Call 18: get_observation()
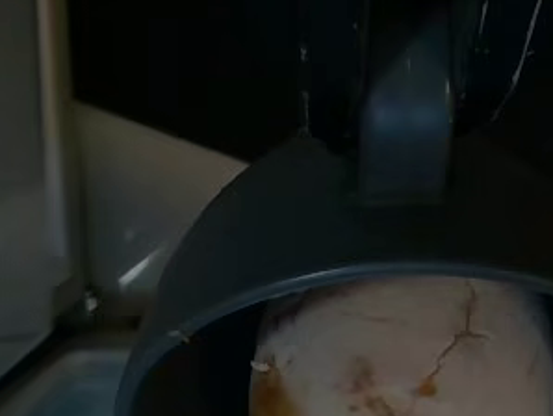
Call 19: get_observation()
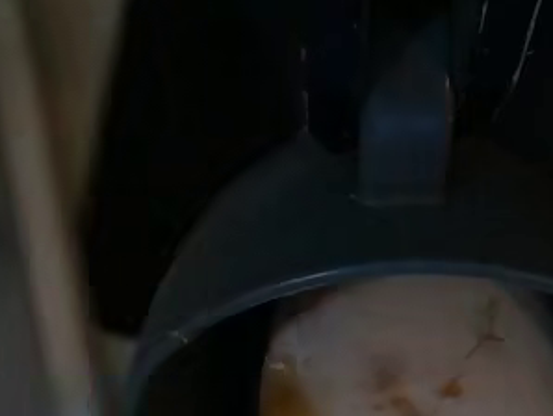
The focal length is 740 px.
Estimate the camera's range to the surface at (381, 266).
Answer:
81 mm
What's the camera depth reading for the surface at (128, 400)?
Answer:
108 mm
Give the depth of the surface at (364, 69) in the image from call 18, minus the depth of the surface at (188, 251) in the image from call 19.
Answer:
-34 mm
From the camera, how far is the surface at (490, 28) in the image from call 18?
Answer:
73 mm
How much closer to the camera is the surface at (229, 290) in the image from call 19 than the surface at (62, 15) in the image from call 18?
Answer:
567 mm
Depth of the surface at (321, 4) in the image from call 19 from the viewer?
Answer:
74 mm
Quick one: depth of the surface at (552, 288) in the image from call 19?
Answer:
86 mm
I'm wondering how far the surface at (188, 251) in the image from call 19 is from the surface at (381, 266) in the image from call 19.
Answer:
38 mm
